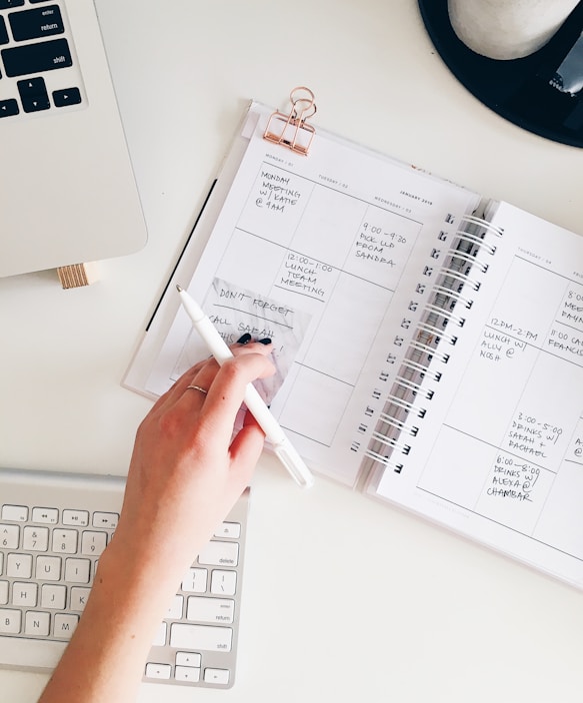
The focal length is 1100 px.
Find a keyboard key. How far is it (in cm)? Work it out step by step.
Pixel: (200, 637)
Edges: (170, 634), (231, 640)
Size in pixels = sqrt((231 - 170)^2 + (640 - 634)^2) = 61 px
Actual size: about 3.9 cm
Distance = focal length * actual size / size in pixels = 1100 * 3.9 / 61 = 70.3 cm
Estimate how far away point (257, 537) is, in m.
0.719
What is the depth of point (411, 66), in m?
0.735
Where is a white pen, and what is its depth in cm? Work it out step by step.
Pixel: (250, 393)
Edges: (176, 286), (310, 485)
Size in pixels = sqrt((310 - 176)^2 + (485 - 286)^2) = 240 px
Actual size: about 15.0 cm
Distance = focal length * actual size / size in pixels = 1100 * 15.0 / 240 = 68.8 cm
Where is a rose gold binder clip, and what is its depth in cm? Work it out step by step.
Pixel: (294, 123)
Edges: (285, 146), (307, 88)
Size in pixels = sqrt((307 - 285)^2 + (146 - 88)^2) = 62 px
Actual size: about 4.1 cm
Distance = focal length * actual size / size in pixels = 1100 * 4.1 / 62 = 72.7 cm
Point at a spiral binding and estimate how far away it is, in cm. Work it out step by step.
Pixel: (431, 343)
Edges: (381, 462), (481, 219)
Size in pixels = sqrt((481 - 381)^2 + (462 - 219)^2) = 263 px
Actual size: about 17.0 cm
Distance = focal length * actual size / size in pixels = 1100 * 17.0 / 263 = 71.1 cm
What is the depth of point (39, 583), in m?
0.699
